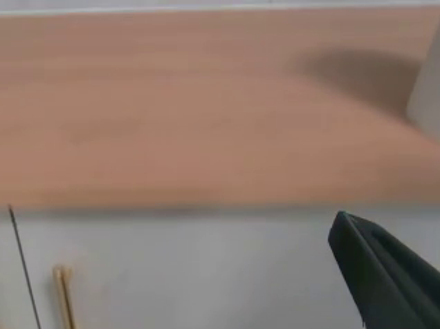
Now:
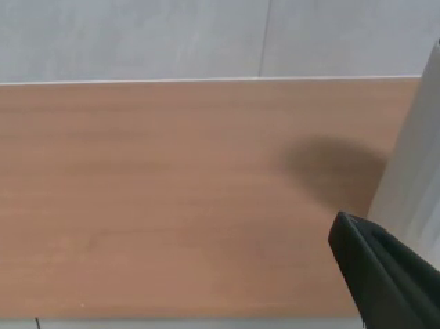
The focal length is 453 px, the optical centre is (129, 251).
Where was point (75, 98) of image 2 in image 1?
[68, 25]
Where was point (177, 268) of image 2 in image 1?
[182, 154]
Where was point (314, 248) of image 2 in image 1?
[346, 136]
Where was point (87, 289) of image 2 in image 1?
[72, 173]
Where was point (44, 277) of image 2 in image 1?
[21, 162]
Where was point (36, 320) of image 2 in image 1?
[11, 212]
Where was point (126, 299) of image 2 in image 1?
[119, 181]
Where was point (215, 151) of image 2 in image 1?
[223, 61]
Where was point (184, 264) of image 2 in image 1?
[190, 150]
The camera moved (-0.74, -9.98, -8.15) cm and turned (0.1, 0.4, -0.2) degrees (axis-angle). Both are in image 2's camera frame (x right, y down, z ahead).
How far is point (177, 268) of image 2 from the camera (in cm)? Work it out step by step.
Same point in image 1: (182, 154)
Lens distortion: small
Corrected for the turn = (182, 154) rotated by (-0.1, -0.4, 0.2) degrees = (179, 155)
Shift in y = 155 - 268 = -113 px
Pixels from centre = 155 - 251 = -96 px
Depth = (focal length * move down - pixels from centre * move ahead) / shift = (453 * (-9.98) - (-96) * (-8.15)) / (-113) = (-4520.94 - 782.4) / (-113) = -5303.34 / (-113) = 46.9 cm
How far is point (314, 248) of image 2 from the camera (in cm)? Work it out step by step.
Same point in image 1: (346, 136)
Lens distortion: small
Corrected for the turn = (346, 136) rotated by (-0.1, -0.4, 0.2) degrees = (342, 138)
Shift in y = 138 - 248 = -110 px
Pixels from centre = 138 - 251 = -113 px
Depth = (focal length * move down - pixels from centre * move ahead) / shift = (453 * (-9.98) - (-113) * (-8.15)) / (-110) = (-4520.94 - 920.95) / (-110) = -5441.89 / (-110) = 49.5 cm
